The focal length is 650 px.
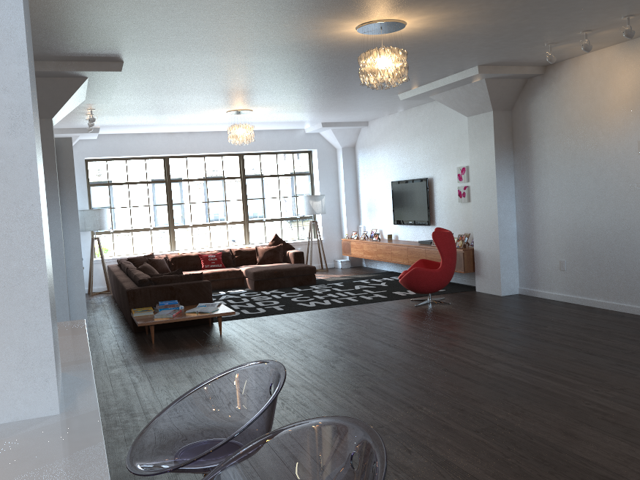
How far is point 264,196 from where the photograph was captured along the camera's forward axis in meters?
13.8

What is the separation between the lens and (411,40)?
636 centimetres

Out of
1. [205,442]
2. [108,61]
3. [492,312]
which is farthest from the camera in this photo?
[492,312]

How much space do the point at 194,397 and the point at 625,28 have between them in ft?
18.5

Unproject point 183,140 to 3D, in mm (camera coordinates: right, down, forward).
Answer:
(-2712, -1979, 12794)

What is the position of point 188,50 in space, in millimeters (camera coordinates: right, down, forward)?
(-1248, -1799, 6116)

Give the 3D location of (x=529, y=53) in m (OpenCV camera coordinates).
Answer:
(2.38, -2.11, 7.41)

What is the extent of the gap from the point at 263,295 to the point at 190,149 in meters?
3.95

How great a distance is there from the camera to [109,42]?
221 inches

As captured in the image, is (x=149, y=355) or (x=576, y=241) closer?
(x=149, y=355)

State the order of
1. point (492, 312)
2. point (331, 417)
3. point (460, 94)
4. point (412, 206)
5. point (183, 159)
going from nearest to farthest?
point (331, 417), point (492, 312), point (460, 94), point (412, 206), point (183, 159)

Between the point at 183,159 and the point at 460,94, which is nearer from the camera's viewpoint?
the point at 460,94

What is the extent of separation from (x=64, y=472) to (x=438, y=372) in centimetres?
418

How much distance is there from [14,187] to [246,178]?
11.7 m

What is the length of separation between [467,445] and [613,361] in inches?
89.3

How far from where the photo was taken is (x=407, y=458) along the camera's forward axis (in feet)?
12.2

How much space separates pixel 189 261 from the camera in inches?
467

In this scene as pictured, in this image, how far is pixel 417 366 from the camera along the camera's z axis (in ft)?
18.5

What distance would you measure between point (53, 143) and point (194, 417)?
559cm

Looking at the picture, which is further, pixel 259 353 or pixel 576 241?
pixel 576 241

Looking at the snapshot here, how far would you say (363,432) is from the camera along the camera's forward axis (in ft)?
4.59

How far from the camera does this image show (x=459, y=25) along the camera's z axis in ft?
19.3

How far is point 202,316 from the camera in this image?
7.35 metres
